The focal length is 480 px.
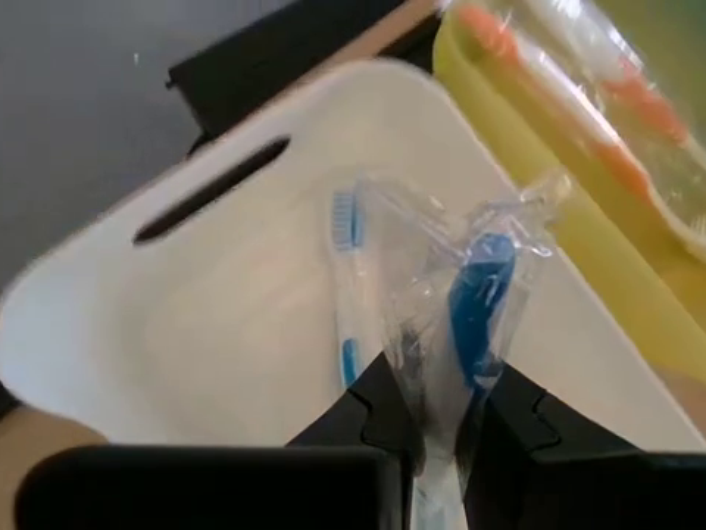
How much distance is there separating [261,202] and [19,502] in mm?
158

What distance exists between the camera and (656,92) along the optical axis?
18.6 centimetres

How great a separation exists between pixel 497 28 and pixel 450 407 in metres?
0.136

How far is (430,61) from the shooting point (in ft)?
0.669

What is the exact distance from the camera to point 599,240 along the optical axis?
0.166 m

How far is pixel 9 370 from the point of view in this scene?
0.121m

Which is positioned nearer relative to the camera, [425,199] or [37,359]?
[37,359]

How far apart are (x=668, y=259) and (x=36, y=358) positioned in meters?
0.259

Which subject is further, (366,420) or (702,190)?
(702,190)

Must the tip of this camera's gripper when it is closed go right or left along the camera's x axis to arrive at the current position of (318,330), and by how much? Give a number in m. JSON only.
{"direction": "left", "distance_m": 0.032}

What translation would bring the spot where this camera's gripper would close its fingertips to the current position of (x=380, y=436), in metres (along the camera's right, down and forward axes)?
(-0.014, 0.002, -0.048)

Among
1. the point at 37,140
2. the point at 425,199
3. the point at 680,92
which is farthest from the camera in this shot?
the point at 37,140

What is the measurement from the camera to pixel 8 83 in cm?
93.1

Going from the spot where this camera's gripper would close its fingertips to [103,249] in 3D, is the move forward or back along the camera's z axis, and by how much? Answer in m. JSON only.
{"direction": "forward", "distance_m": 0.028}

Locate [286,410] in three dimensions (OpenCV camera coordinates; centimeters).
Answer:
(-2.7, 6.0, 19.7)

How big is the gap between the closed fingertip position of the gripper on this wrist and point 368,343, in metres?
0.091

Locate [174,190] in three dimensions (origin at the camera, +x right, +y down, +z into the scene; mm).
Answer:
(-48, -20, 133)

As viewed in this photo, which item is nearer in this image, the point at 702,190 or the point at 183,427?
the point at 183,427

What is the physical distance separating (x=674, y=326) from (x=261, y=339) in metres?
0.160

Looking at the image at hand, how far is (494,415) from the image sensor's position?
0.219 feet

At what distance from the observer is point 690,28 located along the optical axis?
0.208 meters

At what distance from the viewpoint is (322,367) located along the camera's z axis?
0.202 m

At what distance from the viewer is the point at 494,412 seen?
0.221 feet

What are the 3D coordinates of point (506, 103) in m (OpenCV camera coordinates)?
(0.054, -0.057, 0.165)

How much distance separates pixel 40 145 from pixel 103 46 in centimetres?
22.9

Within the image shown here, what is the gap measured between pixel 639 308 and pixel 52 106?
106.1 centimetres

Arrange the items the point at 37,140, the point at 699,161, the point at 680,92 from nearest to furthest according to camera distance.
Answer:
the point at 699,161, the point at 680,92, the point at 37,140
